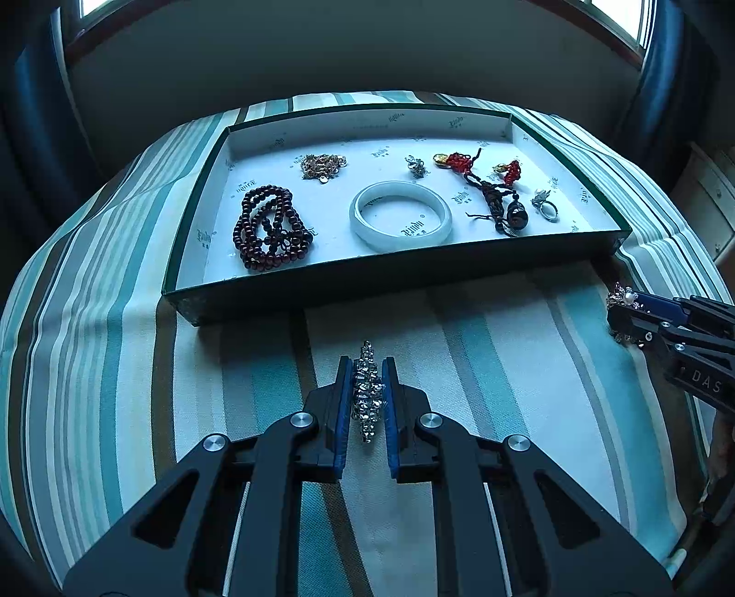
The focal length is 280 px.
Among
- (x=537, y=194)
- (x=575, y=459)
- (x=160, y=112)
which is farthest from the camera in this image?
(x=160, y=112)

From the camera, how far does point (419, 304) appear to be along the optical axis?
0.15 m

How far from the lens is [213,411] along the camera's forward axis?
117 millimetres

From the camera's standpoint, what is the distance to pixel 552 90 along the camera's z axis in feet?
1.77

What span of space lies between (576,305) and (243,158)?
318 millimetres

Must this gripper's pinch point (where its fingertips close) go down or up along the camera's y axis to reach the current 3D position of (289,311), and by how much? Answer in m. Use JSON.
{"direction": "up", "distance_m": 0.027}

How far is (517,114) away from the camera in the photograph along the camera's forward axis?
0.42 metres

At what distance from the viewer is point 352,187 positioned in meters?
0.21

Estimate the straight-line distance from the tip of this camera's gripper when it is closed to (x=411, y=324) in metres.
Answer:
0.04

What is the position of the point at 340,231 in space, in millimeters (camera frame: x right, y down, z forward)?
(-18, -43, 181)

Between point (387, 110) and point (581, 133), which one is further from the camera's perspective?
point (581, 133)

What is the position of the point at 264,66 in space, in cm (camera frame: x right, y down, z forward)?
(-21.2, -47.6, 40.9)

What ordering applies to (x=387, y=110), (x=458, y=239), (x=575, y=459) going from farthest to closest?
(x=387, y=110), (x=458, y=239), (x=575, y=459)

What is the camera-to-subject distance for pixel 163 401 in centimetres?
11.6

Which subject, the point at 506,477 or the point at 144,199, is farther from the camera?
the point at 144,199

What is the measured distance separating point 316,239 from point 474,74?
2.128 ft

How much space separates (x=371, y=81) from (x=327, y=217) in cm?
48.8

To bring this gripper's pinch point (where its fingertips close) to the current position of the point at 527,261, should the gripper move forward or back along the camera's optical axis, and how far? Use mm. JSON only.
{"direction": "forward", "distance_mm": 25}

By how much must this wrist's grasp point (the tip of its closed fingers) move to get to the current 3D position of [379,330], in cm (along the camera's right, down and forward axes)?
(0.6, -1.8, 1.3)

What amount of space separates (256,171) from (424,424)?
0.24 m

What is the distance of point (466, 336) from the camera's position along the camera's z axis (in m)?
0.14

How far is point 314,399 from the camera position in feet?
0.30

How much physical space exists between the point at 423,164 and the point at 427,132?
0.250 feet

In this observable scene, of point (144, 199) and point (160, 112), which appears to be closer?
point (144, 199)

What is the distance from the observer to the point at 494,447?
69mm

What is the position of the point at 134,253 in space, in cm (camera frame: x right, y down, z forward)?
(-19.4, -3.7, 17.5)

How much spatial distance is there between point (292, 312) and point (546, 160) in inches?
11.62
